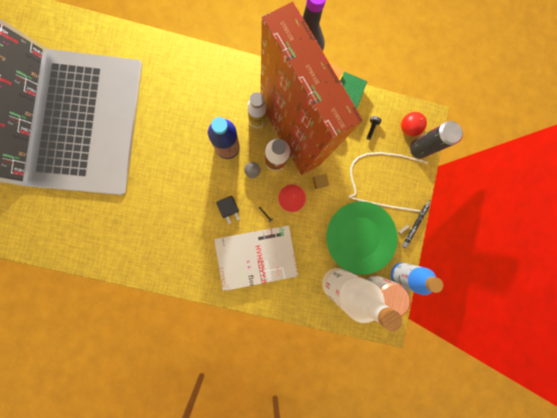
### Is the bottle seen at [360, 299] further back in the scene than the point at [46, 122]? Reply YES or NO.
NO

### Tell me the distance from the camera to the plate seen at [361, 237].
74.3 cm or so.

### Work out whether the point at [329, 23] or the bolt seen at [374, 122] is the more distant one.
The point at [329, 23] is further away.

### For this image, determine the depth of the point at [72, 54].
The depth is 71.6 cm.

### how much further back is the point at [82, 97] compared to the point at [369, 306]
By about 22.3 cm.

